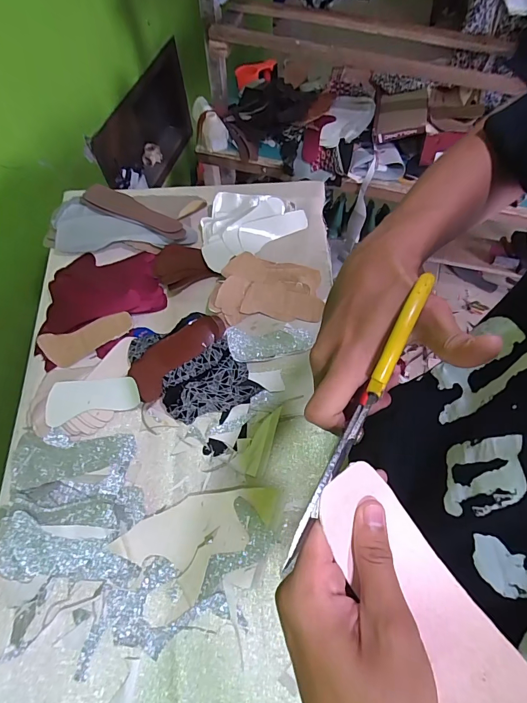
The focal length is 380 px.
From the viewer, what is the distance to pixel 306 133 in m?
1.086

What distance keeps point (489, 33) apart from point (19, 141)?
1.316 m

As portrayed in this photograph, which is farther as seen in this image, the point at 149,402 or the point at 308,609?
the point at 149,402

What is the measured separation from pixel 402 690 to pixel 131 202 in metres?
0.920

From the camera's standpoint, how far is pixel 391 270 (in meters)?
0.265

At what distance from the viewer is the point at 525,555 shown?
233mm

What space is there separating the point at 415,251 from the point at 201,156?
1.085 metres

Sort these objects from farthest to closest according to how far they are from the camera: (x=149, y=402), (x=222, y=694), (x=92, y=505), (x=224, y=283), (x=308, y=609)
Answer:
(x=224, y=283) > (x=149, y=402) > (x=92, y=505) > (x=222, y=694) > (x=308, y=609)

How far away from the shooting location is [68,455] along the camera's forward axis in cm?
64.2

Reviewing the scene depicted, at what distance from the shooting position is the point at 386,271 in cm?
26.6

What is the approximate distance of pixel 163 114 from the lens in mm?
1575

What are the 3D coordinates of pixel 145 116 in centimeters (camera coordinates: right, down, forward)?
(-47.4, -94.5, 157.2)

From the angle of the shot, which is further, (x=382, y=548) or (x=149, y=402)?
(x=149, y=402)

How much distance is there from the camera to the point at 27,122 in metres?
1.098

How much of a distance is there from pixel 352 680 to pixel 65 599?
21.95 inches

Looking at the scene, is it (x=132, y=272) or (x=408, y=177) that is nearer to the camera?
(x=132, y=272)

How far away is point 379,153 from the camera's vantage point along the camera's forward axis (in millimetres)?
1097

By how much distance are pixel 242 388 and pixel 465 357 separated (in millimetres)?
522

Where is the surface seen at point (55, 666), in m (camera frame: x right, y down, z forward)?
(-0.285, 0.433, 0.525)

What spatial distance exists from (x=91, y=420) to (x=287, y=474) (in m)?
0.352

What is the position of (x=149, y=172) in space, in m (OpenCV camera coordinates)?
(-0.462, -0.730, 1.581)

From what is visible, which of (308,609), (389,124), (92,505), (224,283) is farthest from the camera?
(389,124)

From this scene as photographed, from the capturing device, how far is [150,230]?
32.67 inches
